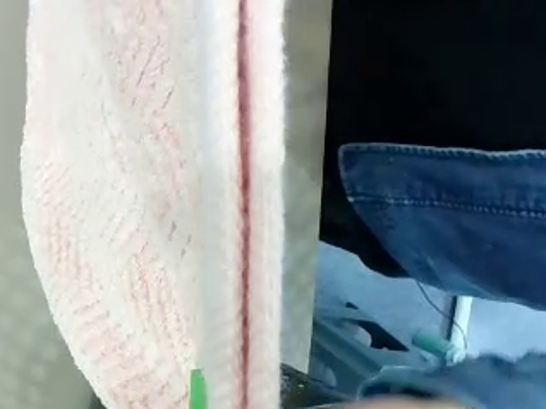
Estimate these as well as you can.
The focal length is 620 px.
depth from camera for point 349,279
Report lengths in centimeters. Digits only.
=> 181.4
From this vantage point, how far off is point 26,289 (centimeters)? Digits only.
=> 46.6
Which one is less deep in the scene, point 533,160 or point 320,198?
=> point 533,160
